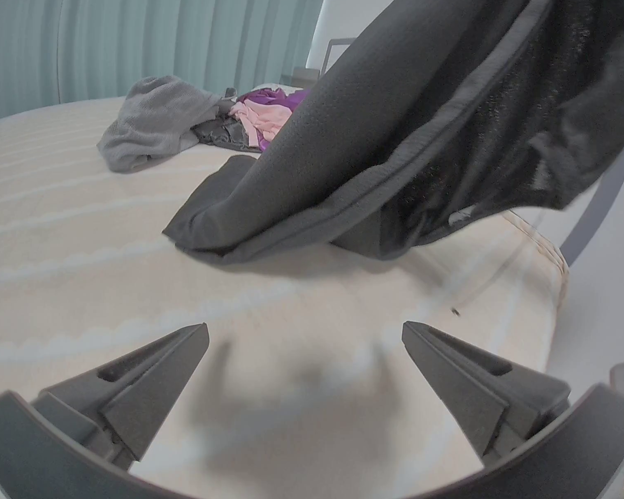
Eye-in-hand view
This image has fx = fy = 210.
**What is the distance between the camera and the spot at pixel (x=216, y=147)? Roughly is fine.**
The depth is 0.35m.

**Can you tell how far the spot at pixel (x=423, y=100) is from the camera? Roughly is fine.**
Somewhere near 0.08m.

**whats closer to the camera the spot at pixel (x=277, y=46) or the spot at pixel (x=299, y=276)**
The spot at pixel (x=299, y=276) is nearer.

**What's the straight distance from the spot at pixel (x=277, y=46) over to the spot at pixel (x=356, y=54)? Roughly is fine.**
About 1.69m, straight-line.

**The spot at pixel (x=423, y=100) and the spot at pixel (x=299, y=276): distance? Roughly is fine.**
I'd say 0.15m.

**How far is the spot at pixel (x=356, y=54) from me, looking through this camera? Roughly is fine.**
Somewhere near 0.07m.

